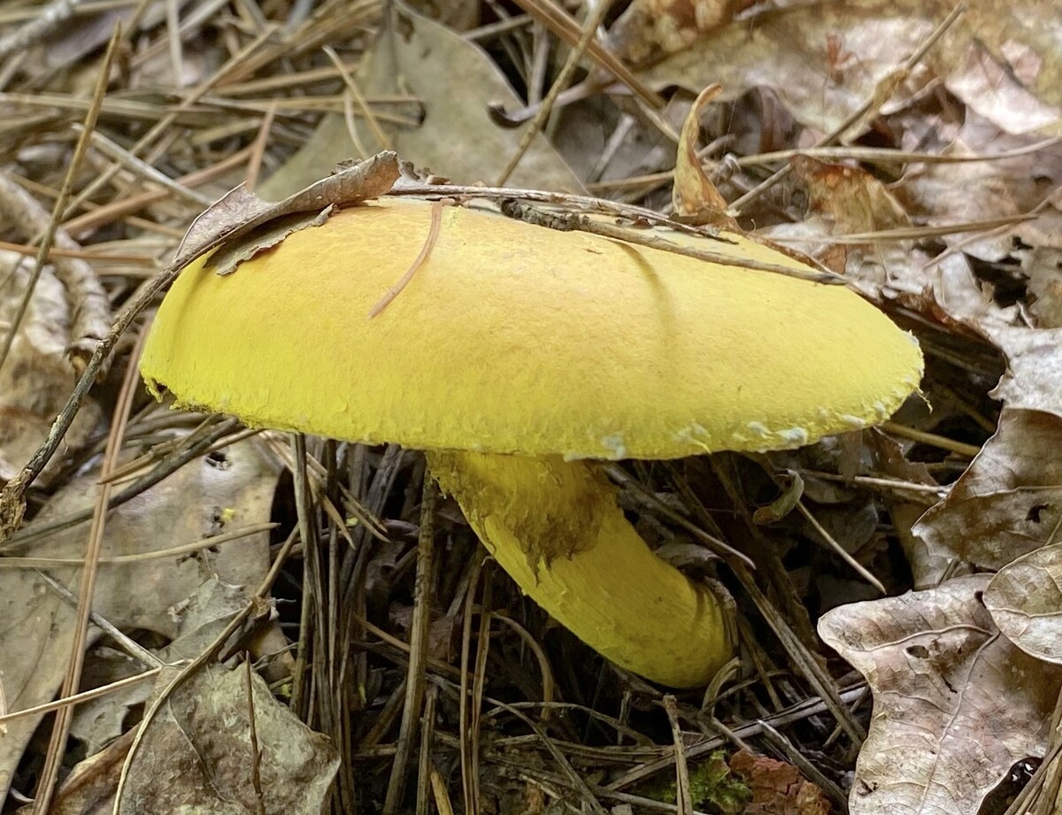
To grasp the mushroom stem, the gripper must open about 0.019 m.
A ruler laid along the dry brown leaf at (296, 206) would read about 0.032 m.
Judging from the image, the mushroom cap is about 0.089 m long.
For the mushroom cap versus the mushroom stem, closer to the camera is the mushroom cap.
